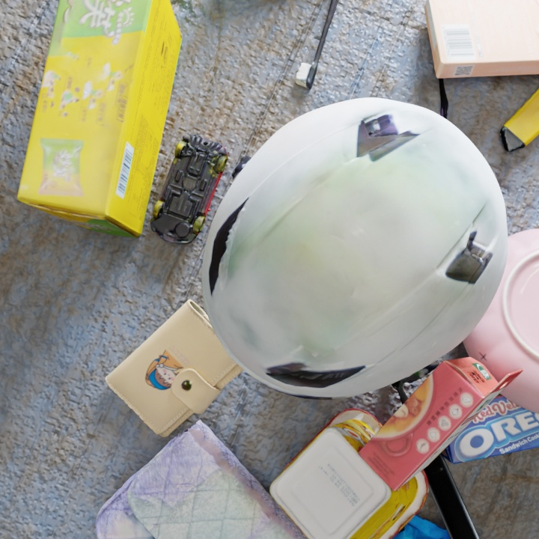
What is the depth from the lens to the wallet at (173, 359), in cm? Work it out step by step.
Edges: (119, 397), (207, 315)
Real span across the view ≈ 11.3 cm
Span in pixels = sqrt((207 - 119)^2 + (397 - 315)^2) = 120 px
Focal length ≈ 690 px
Depth = focal length * real span / span in pixels = 690 * 11.3 / 120 = 65.0 cm
